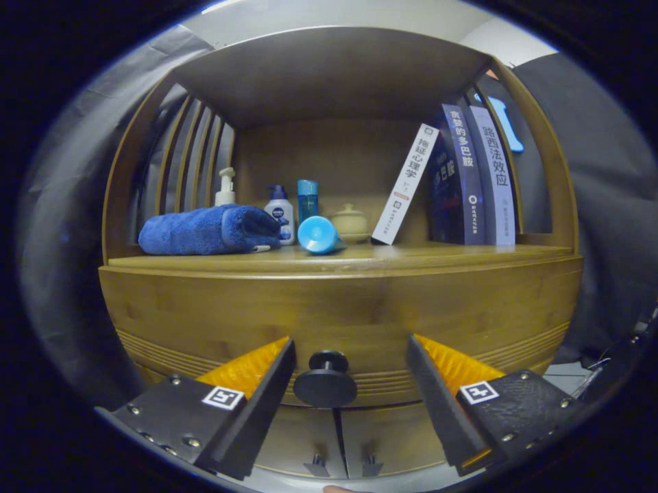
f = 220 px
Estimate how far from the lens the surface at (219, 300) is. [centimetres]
Around 15.4 cm

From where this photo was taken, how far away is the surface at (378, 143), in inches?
Around 19.8 in

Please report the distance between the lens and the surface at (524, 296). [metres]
Around 0.137 m

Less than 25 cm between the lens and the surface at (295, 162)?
No

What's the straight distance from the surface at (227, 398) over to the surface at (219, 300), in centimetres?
Around 10.2 cm

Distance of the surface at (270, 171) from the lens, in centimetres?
Around 52.6 cm

